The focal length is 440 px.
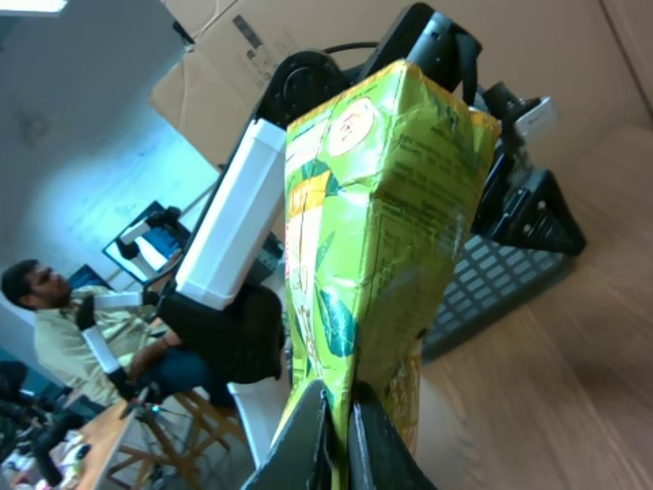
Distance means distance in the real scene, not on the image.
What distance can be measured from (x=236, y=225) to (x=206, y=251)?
1.51 inches

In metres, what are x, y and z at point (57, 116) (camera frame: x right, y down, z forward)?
(-2.177, -1.044, 3.612)

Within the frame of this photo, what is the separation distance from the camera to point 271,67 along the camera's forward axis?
2.775 ft

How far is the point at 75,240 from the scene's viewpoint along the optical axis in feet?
12.923

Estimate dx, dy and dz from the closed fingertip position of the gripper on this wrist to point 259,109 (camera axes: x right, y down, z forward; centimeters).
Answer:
(-5.5, -14.0, 25.1)

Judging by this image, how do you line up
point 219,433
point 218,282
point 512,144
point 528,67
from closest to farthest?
point 512,144
point 218,282
point 528,67
point 219,433

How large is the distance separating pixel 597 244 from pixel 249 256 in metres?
0.599

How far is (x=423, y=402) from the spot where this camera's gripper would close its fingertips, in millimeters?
682

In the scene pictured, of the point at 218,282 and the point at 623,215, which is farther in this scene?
the point at 623,215

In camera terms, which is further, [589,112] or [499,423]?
[589,112]

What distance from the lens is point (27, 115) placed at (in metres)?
3.580

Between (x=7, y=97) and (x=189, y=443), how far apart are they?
120.28 inches

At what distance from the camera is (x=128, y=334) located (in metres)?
2.104

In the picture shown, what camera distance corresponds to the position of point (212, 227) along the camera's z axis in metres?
0.393

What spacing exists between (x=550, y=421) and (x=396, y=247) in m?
0.578

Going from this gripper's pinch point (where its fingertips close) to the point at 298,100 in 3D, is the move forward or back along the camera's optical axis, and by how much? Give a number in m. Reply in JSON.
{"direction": "forward", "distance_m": 0.240}

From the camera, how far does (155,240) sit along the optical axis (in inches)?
86.79

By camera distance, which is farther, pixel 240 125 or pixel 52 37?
pixel 52 37

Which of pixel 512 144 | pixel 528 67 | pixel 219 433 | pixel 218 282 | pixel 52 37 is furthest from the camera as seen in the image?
pixel 52 37

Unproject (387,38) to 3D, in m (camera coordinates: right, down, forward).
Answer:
(0.046, -0.156, 0.332)

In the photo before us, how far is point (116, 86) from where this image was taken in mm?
3579

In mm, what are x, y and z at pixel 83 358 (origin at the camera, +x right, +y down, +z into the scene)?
(-945, 443, 1739)

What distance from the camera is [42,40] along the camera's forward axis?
11.133 feet

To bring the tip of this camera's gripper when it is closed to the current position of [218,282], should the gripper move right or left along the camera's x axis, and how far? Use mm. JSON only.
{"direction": "left", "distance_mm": 102}

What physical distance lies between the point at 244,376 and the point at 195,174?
3676 mm

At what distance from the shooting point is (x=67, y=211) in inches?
152.16

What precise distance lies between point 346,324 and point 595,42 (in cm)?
100.3
